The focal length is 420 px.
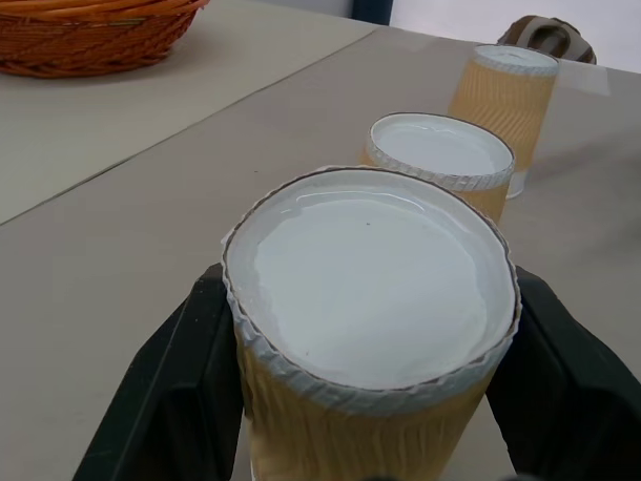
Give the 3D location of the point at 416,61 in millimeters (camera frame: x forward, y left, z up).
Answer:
(509, -119, 222)

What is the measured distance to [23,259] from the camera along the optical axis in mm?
193

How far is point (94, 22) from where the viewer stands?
1.065 feet

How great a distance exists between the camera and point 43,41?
0.328 metres

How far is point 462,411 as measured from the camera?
0.221 ft

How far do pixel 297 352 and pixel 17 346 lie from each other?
0.494 feet

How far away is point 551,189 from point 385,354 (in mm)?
277

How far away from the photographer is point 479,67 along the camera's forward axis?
24.6 centimetres

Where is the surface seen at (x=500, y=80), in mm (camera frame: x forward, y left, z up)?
(242, -106, 95)

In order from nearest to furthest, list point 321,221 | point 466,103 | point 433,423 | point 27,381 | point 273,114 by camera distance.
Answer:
point 433,423
point 321,221
point 27,381
point 466,103
point 273,114

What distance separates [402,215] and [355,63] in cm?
44.4

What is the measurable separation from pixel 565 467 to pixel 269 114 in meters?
0.327

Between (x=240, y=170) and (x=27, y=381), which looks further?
(x=240, y=170)

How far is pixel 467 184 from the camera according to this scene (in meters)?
0.140

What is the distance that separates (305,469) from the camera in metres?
0.071

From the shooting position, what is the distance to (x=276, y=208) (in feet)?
0.286

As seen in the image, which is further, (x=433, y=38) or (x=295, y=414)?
(x=433, y=38)

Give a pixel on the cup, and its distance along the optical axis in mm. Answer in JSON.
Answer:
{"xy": [369, 335], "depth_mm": 66}
